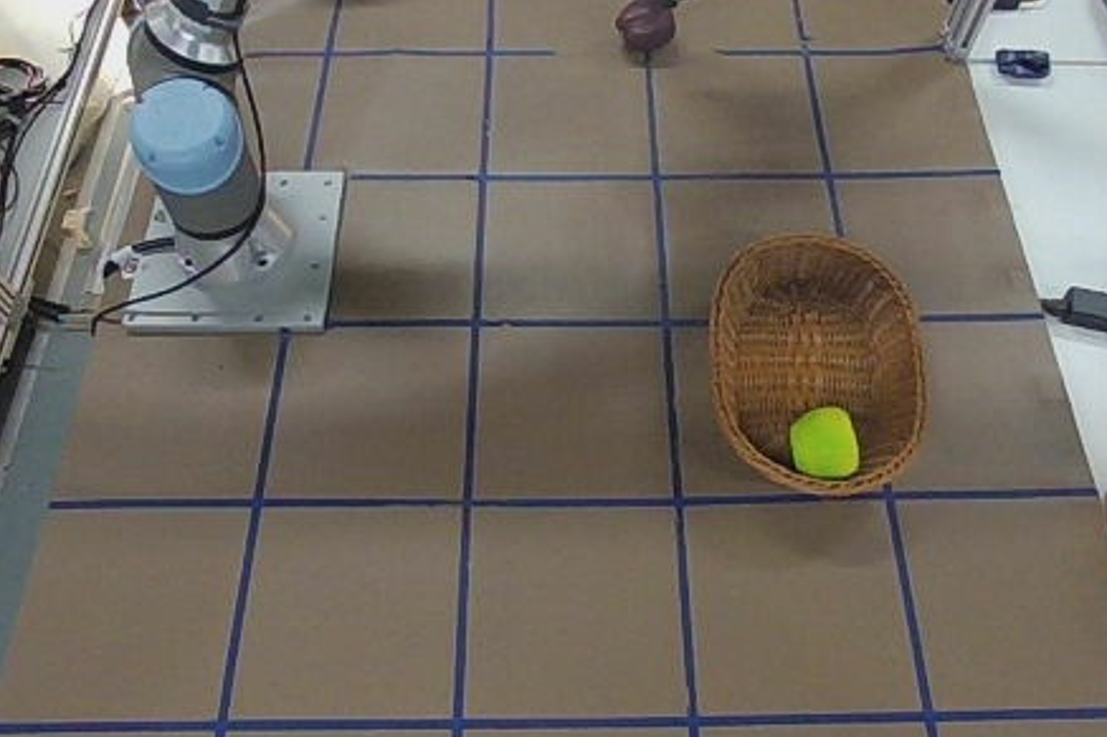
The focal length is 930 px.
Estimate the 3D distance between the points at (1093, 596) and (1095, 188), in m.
0.674
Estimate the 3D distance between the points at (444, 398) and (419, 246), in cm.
23.4
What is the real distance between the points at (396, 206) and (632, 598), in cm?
61.9
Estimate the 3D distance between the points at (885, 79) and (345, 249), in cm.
82.7
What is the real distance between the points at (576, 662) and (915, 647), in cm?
35.6
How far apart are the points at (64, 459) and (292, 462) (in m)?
0.267
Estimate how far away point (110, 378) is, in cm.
114.8
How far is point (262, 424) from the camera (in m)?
1.115
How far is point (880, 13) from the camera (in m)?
1.461
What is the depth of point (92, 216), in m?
2.294
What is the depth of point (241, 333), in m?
1.176
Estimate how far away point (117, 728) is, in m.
0.946
